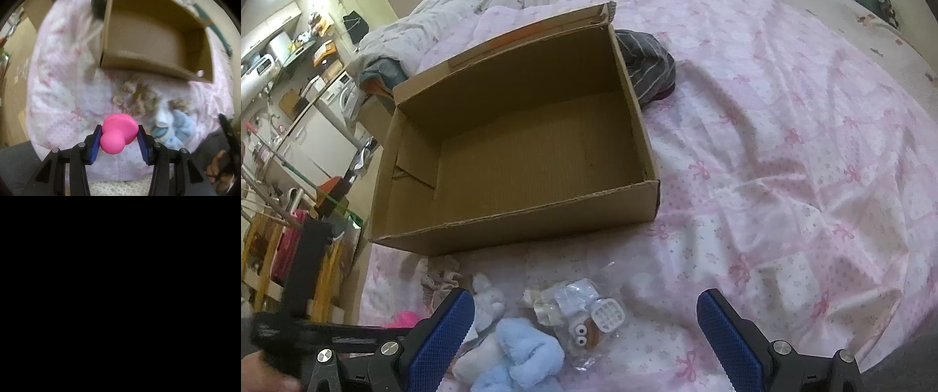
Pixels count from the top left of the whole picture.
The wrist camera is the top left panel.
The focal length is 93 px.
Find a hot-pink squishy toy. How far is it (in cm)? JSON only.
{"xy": [119, 132], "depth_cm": 9.6}
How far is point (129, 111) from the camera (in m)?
0.169
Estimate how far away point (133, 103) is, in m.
0.172
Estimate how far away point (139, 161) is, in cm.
15.4
